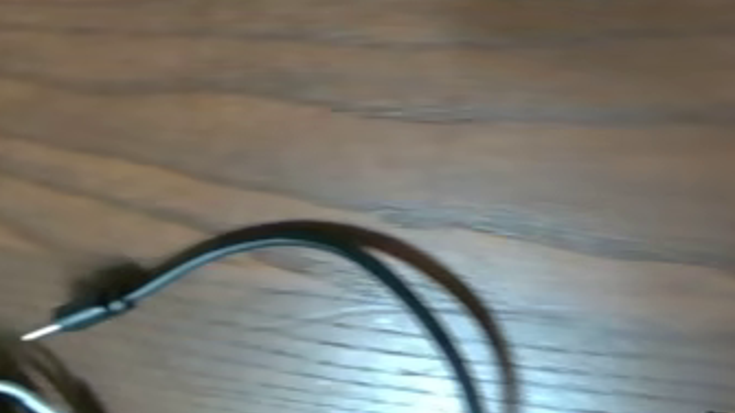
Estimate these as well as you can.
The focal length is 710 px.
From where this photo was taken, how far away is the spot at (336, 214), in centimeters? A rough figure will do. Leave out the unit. 19
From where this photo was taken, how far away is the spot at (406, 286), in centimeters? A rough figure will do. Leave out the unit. 18
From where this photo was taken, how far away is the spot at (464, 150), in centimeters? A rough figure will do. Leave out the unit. 17
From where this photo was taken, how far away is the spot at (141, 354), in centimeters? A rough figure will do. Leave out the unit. 22
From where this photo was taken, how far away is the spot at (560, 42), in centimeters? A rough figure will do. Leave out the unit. 16
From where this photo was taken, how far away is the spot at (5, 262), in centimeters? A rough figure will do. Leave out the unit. 23
